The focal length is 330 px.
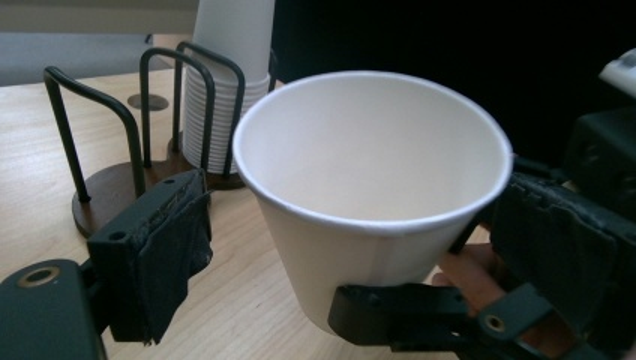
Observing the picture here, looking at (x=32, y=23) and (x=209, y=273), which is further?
(x=32, y=23)

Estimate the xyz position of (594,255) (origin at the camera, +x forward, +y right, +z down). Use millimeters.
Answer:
(63, 54, 15)

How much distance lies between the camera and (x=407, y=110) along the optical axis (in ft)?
0.409

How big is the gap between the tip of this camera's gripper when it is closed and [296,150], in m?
0.028

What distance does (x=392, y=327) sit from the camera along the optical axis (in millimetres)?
102

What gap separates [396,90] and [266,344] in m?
0.191

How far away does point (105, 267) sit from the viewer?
0.224 ft

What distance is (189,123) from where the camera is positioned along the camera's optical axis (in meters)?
0.309

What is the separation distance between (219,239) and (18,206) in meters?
0.157

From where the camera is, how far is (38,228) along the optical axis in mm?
246

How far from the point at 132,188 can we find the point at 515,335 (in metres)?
0.296

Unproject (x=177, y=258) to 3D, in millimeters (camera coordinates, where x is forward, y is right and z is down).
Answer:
(85, -37, 20)

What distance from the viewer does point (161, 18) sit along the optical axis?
1.505 metres

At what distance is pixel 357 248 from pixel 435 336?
46 millimetres

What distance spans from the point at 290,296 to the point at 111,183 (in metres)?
0.184

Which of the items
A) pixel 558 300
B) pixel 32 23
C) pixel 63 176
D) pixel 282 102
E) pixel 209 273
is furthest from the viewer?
pixel 32 23

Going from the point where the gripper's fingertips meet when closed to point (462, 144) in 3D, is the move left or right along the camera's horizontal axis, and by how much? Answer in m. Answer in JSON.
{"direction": "right", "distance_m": 0.040}

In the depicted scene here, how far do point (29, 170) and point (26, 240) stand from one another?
8.5cm

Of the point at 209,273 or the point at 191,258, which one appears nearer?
the point at 191,258

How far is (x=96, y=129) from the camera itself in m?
0.355

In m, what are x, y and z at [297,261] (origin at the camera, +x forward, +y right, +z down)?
(0.102, -0.006, 0.025)

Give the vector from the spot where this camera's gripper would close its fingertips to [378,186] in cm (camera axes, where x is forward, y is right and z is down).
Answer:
(2.9, 1.7, -0.5)

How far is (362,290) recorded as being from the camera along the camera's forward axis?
0.099 meters

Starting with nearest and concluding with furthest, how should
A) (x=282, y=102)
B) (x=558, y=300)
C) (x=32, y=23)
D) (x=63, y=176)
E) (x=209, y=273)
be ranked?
(x=558, y=300), (x=282, y=102), (x=209, y=273), (x=63, y=176), (x=32, y=23)

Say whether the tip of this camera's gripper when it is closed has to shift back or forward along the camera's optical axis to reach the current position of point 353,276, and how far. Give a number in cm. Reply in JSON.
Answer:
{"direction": "back", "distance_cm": 1.7}

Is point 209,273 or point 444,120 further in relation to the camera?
point 209,273

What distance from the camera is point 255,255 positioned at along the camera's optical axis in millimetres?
282
